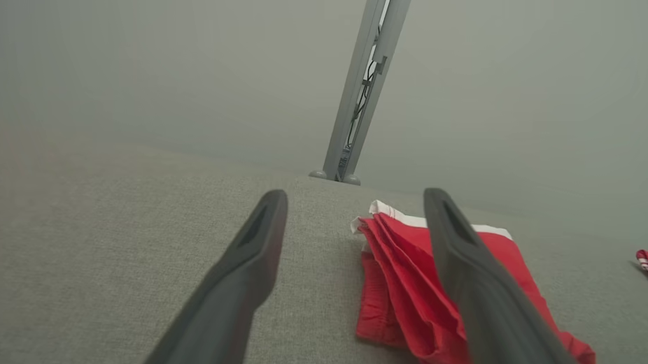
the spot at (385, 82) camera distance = 67 cm
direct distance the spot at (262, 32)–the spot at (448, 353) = 60 cm
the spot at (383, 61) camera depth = 65 cm
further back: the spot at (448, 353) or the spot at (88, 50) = The spot at (88, 50)
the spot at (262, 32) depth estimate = 62 cm
